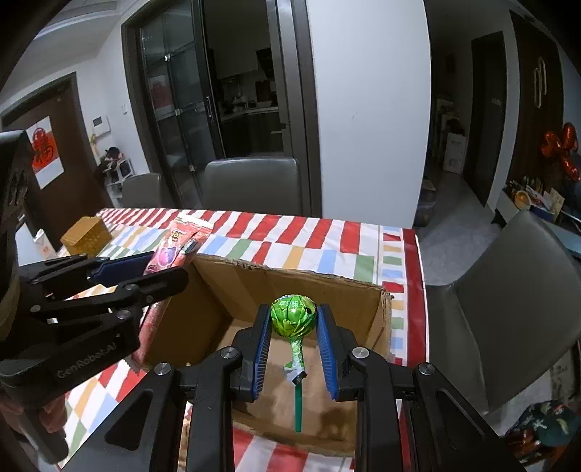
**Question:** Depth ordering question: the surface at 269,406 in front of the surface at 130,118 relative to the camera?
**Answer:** yes

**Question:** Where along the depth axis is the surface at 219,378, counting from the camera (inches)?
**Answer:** about 2.5 inches

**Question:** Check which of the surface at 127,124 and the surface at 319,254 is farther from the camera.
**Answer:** the surface at 127,124

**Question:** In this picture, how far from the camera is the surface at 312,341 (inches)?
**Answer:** about 11.8 inches

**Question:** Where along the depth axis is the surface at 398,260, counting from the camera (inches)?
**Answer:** about 16.4 inches

